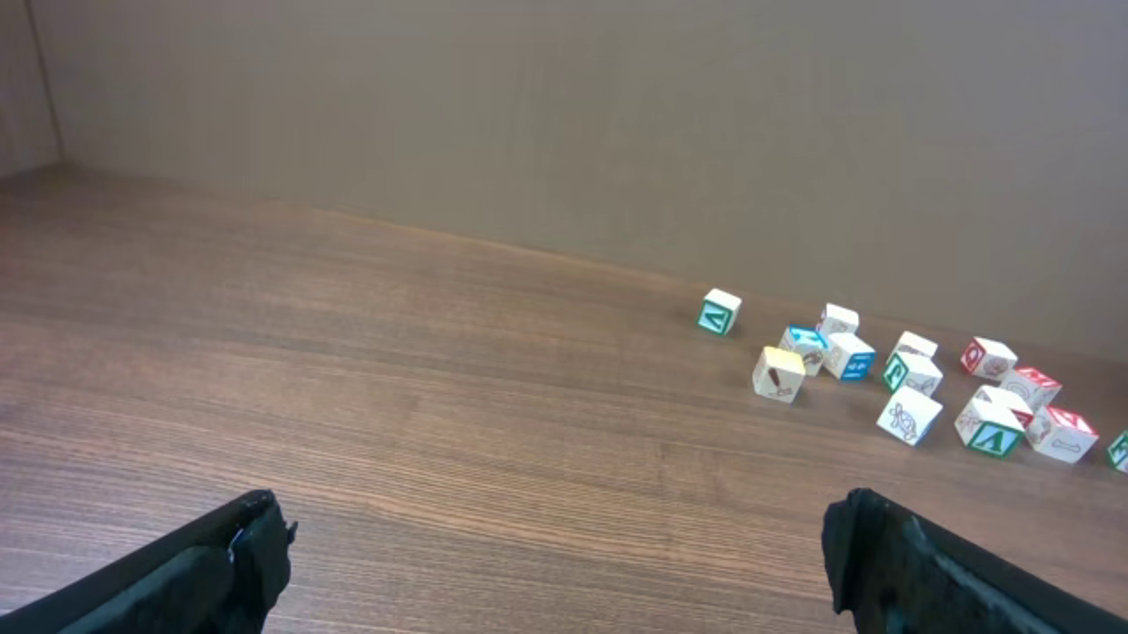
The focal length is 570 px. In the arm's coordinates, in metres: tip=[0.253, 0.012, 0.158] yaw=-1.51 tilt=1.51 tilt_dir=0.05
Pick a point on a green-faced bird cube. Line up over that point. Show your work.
Green-faced bird cube: pixel (804, 342)
Going straight down, the gripper lands: below the image
Error right in the image ≈ 0.234 m
Error up in the image ≈ 0.350 m
Image right, in the arm's axes = (cos(yaw), sin(yaw)) = (cos(-1.51), sin(-1.51)) = (0.061, -0.998)
Image up, in the arm's axes = (-sin(yaw), cos(yaw)) = (0.998, 0.061)
Move = error right × image right + error up × image up = 0.234 × (0.061, -0.998) + 0.350 × (0.998, 0.061) = (0.364, -0.212) m
Target = tip + move = (0.253, 0.012) + (0.364, -0.212) = (0.617, -0.200) m
Length of the move = √(0.364² + (-0.212)²) = 0.421 m
Lined up already (within 0.02 m)? 0.421 ≥ 0.02, so no
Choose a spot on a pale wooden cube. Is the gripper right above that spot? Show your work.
Pale wooden cube: pixel (778, 375)
Going straight down, the gripper lands: below the image
Error right in the image ≈ 0.198 m
Error up in the image ≈ 0.304 m
Image right, in the arm's axes = (cos(yaw), sin(yaw)) = (cos(-1.51), sin(-1.51)) = (0.061, -0.998)
Image up, in the arm's axes = (-sin(yaw), cos(yaw)) = (0.998, 0.061)
Move = error right × image right + error up × image up = 0.198 × (0.061, -0.998) + 0.304 × (0.998, 0.061) = (0.315, -0.179) m
Target = tip + move = (0.253, 0.012) + (0.315, -0.179) = (0.568, -0.167) m
Length of the move = √(0.315² + (-0.179)²) = 0.362 m
Lined up (within 0.02 m)? 0.362 ≥ 0.02, so no
